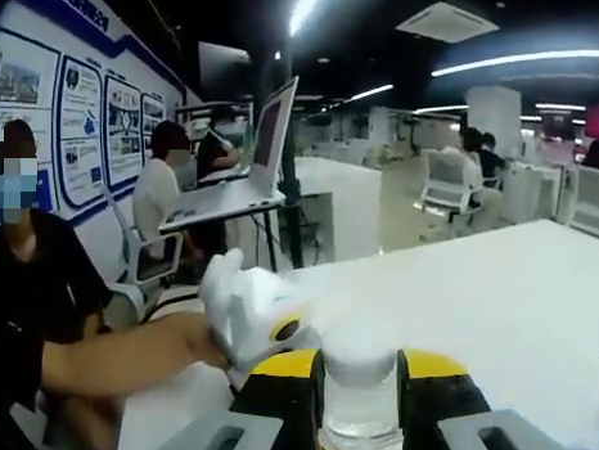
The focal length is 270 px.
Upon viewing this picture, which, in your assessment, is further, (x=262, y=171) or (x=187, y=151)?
(x=187, y=151)

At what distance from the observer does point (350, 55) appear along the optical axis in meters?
3.905

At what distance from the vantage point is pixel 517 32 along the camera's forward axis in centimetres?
187.1

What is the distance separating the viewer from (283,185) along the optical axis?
72.7 cm

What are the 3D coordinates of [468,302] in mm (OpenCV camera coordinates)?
(273, 131, 371)

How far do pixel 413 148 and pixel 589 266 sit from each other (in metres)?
4.523

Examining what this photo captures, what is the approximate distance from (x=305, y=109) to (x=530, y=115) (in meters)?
4.118

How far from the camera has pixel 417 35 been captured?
280.0 centimetres

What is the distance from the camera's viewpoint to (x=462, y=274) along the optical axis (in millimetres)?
457

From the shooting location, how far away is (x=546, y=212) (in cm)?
228.5

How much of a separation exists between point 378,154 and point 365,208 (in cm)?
295.0

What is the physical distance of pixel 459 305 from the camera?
0.370 meters

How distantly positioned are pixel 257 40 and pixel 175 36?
3505 mm

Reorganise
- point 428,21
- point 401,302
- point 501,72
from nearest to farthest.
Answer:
point 401,302 → point 428,21 → point 501,72

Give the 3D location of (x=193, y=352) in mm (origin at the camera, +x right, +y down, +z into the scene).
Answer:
(-115, 127, 242)

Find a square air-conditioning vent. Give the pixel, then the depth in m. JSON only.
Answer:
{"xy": [444, 19], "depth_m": 2.056}

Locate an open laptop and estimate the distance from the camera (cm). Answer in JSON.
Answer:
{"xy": [273, 135], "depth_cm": 58.5}

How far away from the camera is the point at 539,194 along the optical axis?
227.2 cm

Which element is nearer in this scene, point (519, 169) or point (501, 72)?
point (519, 169)
